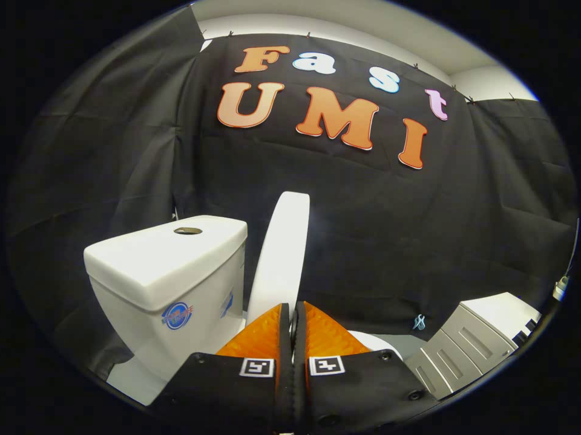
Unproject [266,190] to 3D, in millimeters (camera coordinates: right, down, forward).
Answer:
(-119, -155, 978)

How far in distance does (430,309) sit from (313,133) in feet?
5.076

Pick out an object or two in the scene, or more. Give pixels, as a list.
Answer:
- toilet lid (282, 254)

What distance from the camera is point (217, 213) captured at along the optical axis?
1028 mm

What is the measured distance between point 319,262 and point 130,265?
95.6 cm

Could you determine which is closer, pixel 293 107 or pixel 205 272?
pixel 205 272

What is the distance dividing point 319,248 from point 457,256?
985 mm

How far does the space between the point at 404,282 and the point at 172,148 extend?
161.0 cm

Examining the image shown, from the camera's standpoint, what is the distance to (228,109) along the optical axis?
90.7cm

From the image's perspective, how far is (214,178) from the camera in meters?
0.992

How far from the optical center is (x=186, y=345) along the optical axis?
17.5 cm

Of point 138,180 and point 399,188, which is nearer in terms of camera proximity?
point 138,180

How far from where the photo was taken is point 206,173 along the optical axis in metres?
0.987

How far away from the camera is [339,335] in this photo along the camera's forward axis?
9.1 centimetres

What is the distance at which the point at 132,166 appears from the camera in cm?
65.2

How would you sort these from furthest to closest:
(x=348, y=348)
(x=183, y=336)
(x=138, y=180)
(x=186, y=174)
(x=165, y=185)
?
(x=186, y=174) → (x=165, y=185) → (x=138, y=180) → (x=183, y=336) → (x=348, y=348)

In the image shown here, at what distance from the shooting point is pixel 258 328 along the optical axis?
0.100m

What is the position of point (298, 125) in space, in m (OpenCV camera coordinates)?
(0.037, -0.534, 0.906)
